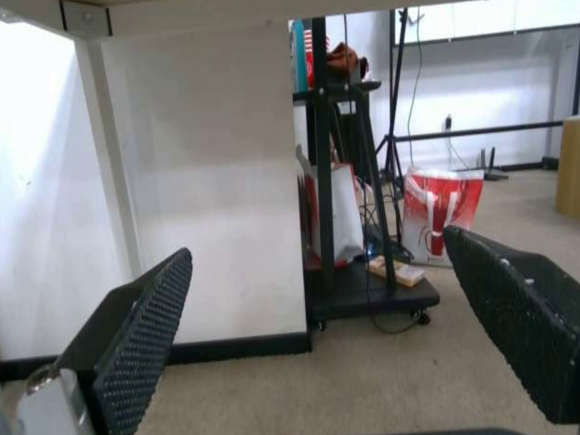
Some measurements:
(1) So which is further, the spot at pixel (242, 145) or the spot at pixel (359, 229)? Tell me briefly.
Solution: Farther: the spot at pixel (359, 229)
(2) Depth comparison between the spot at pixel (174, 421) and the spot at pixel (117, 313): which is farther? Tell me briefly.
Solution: Probably the spot at pixel (174, 421).
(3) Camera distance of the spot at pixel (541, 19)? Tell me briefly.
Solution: The depth is 2.351 m.
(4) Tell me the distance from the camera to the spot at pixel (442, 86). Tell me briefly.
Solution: I'd estimate 2.820 m.
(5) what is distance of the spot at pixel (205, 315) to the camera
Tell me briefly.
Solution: Roughly 0.887 m from the viewpoint.
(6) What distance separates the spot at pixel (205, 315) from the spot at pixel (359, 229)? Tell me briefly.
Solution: Estimated: 0.558 m.
